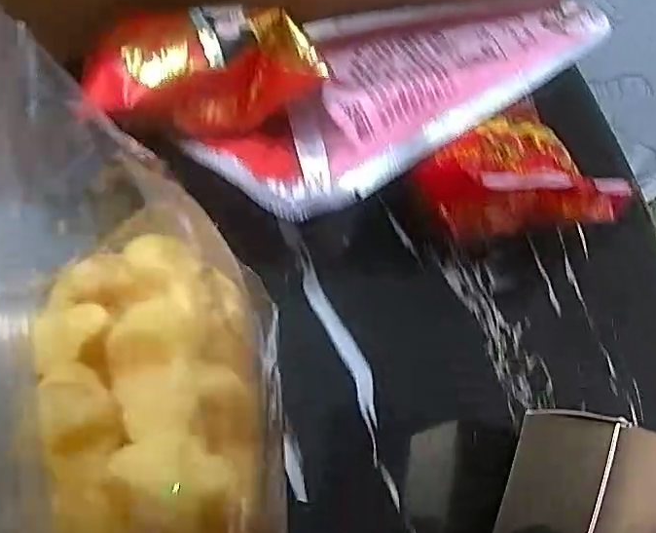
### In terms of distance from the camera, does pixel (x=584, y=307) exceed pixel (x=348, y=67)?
Yes.

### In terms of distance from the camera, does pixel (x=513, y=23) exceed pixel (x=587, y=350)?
No.

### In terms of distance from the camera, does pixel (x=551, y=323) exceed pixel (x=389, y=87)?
Yes.

